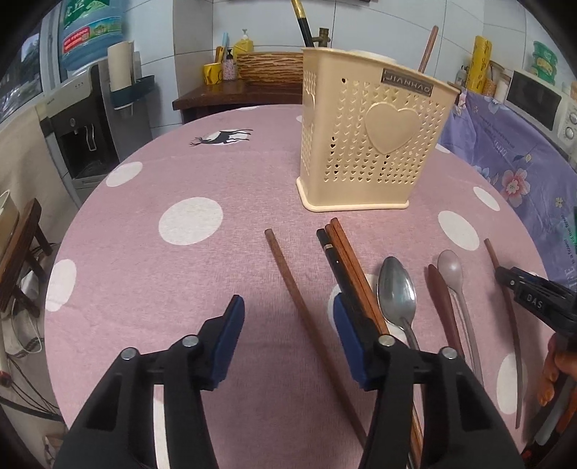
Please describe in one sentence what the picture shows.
A black gripper reaches over a pink table with white polka dots, on which chopsticks and spoons are laid out in front of a cream plastic basket, with kitchen items in the background.
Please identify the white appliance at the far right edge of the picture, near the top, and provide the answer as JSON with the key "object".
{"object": "microwave oven"}
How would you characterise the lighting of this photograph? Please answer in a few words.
Bright and fairly even.
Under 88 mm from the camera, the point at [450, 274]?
Nope
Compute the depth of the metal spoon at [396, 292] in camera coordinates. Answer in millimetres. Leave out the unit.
147
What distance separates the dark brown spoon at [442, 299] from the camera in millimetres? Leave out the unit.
152
